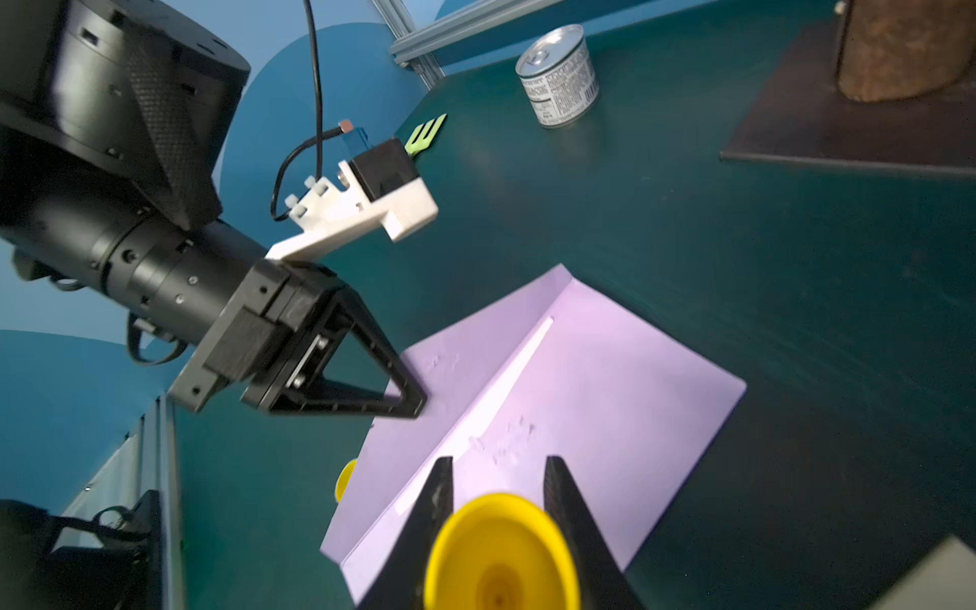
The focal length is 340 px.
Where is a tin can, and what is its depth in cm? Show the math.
Position in the image: (554, 68)
Edge pixels: (543, 37), (579, 116)
Span in pixels = √((579 − 543)² + (116 − 37)²) = 87 px
Actual span ≈ 9.3 cm
Depth = focal length × actual span / span in pixels = 340 × 9.3 / 87 = 36.3 cm
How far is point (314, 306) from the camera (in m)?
0.160
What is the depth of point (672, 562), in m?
0.152
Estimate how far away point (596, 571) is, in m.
0.063
